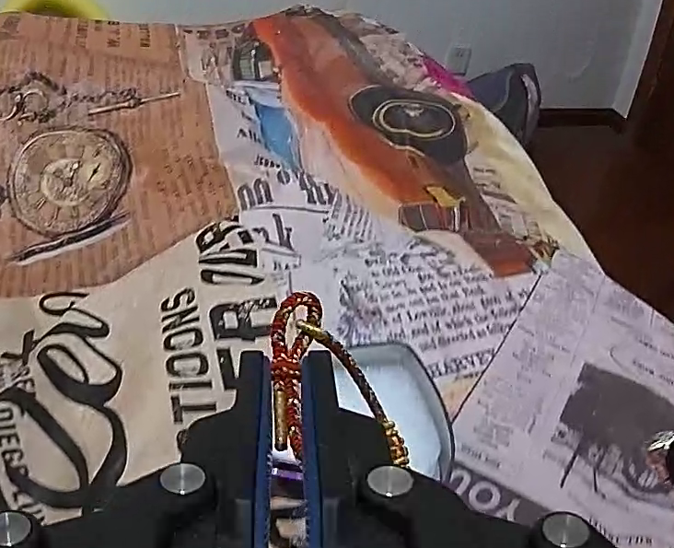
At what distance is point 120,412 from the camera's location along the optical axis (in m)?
0.276

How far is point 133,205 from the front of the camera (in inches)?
19.48

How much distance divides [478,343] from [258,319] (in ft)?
0.444

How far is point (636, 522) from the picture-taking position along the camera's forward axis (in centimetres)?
24.7

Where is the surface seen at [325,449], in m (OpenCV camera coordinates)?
(-0.002, 0.028, 0.088)

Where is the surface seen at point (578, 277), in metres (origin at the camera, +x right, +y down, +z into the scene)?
(0.184, 0.005, 0.403)

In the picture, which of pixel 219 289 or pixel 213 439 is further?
pixel 219 289

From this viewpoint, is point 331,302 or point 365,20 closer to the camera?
point 331,302

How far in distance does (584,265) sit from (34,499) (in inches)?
16.22

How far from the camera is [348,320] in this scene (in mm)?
342

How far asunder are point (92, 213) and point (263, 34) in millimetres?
425

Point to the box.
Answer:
(406, 392)

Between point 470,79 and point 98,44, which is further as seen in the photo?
point 470,79

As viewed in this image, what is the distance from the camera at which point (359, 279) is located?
1.205 ft

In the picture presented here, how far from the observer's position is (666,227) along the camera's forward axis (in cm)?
165.4

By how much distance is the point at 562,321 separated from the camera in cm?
36.3

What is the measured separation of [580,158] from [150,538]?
2.111 m

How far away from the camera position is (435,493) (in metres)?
0.079
